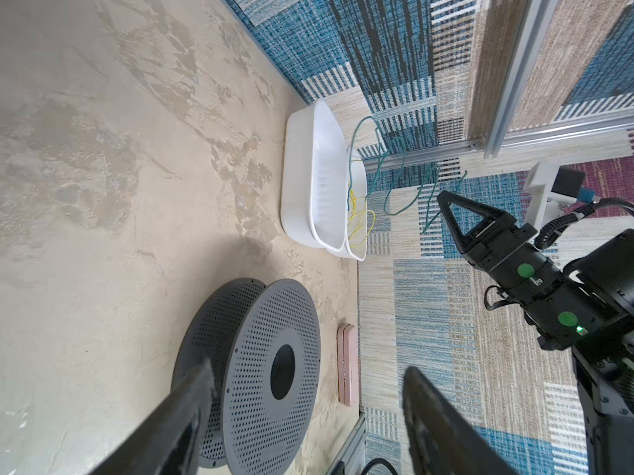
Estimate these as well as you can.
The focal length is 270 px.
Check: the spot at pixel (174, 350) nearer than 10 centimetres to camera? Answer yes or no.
no
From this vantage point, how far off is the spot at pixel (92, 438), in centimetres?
Looks like 19.5 centimetres.
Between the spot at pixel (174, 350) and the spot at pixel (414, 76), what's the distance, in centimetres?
approx 60.4 centimetres
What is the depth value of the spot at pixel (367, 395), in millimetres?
Roughly 831 millimetres.
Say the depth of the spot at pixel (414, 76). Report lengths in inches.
21.4 inches or so.
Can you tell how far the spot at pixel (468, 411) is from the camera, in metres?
The spot at pixel (468, 411) sits about 0.719 metres away.
